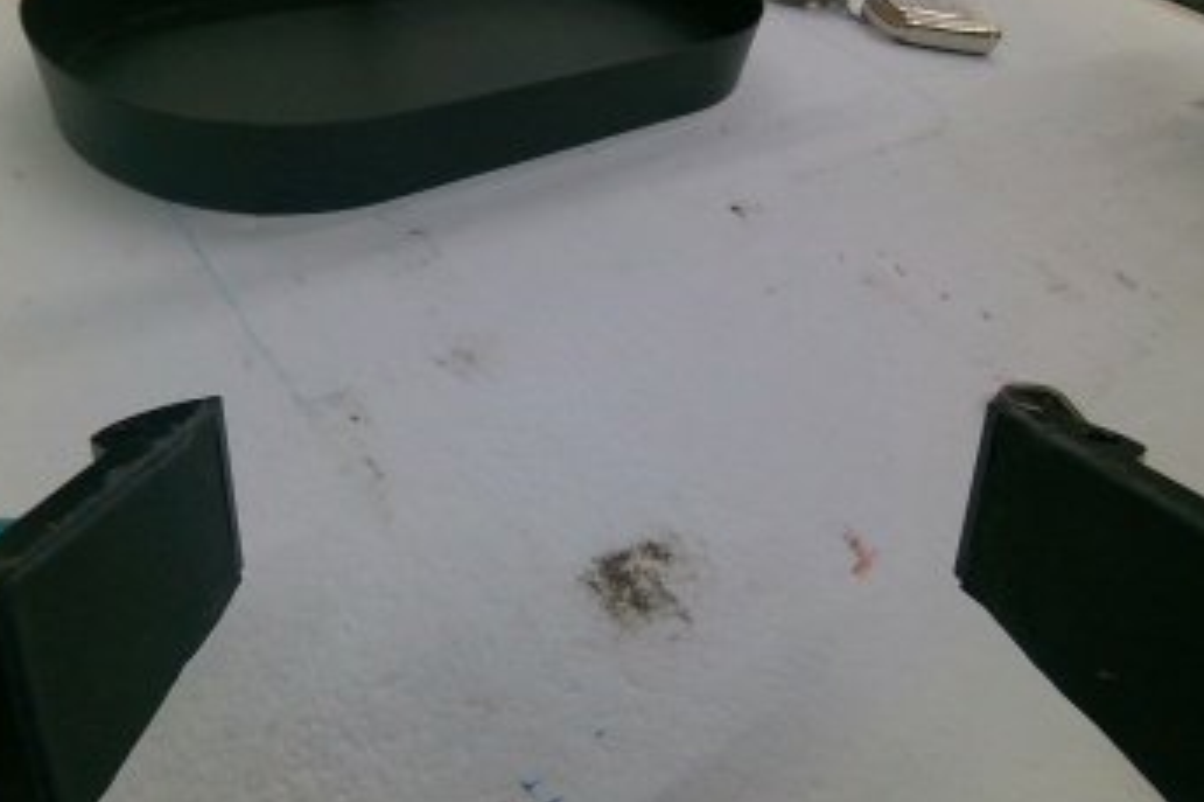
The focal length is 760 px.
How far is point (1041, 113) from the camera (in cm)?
37.3
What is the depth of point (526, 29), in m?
0.350
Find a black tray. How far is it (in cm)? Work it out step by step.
Pixel: (288, 89)
Endpoints: (47, 91), (729, 91)
Size in the image = 729 − 47 = 682 px
Real size ≈ 25.2 cm
Distance = focal length × real size ÷ size in the image = 760 × 25.2 ÷ 682 = 28.1 cm
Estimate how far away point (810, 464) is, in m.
0.196
